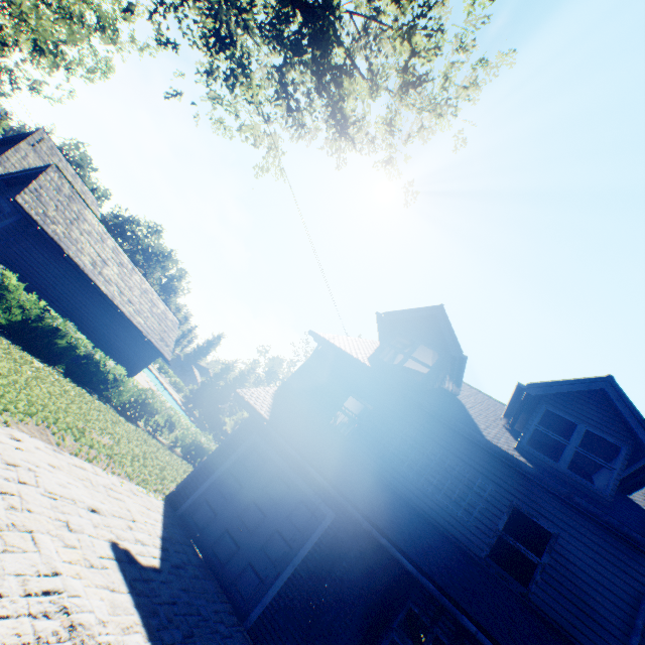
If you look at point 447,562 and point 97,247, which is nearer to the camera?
point 447,562

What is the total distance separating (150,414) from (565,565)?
1855 cm

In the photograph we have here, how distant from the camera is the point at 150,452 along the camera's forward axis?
1262cm

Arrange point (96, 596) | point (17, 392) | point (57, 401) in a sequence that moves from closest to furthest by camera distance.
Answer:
point (96, 596) → point (17, 392) → point (57, 401)

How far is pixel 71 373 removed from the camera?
14.4 metres

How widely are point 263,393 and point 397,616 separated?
6385 mm

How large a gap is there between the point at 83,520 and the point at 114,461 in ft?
11.2

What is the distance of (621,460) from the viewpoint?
26.2 ft

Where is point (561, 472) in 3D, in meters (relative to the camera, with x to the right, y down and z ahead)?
(6.00, 3.75, 8.09)

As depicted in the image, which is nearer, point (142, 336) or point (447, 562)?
point (447, 562)

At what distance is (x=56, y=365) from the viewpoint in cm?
1354

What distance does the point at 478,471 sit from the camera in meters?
8.29

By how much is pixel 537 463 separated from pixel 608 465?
5.14 feet

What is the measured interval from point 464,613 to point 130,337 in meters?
19.5

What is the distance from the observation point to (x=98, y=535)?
17.7 ft

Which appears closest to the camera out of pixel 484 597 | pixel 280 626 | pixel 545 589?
pixel 484 597

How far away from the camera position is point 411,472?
28.2ft

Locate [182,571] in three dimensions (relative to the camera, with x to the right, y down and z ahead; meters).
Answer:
(-2.96, 5.29, 6.84)

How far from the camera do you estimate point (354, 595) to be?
717 centimetres

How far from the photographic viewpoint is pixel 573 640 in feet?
20.0

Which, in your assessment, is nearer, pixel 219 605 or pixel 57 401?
pixel 219 605

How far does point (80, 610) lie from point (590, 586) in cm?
897

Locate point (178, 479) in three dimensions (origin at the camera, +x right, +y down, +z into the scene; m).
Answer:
(-5.24, 5.72, 11.77)
